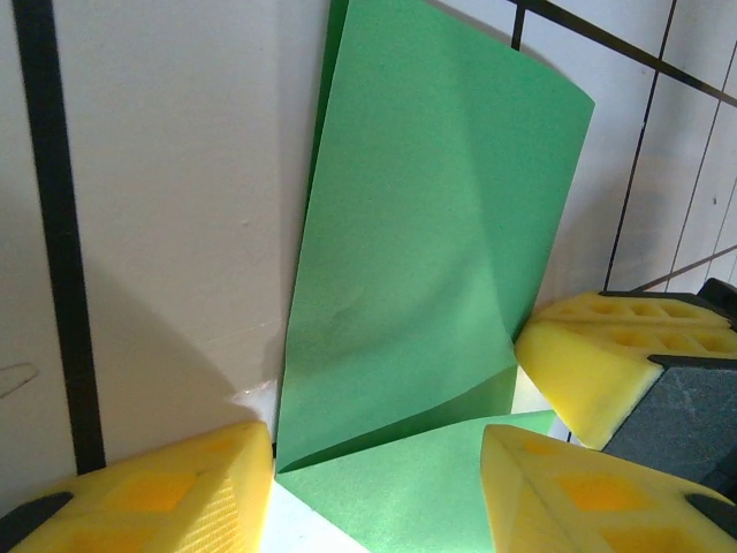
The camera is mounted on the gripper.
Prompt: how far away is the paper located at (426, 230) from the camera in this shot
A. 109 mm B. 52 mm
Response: A

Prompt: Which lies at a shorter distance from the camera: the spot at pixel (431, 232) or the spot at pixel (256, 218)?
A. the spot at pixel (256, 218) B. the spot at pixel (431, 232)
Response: A

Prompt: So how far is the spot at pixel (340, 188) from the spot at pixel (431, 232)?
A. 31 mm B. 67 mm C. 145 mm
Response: A

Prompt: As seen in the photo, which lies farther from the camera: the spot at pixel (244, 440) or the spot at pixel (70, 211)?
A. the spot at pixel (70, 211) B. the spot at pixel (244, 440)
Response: B

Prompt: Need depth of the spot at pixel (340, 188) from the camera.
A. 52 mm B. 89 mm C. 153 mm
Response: B

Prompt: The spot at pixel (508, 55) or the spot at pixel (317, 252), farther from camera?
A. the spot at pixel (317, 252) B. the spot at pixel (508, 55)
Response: B

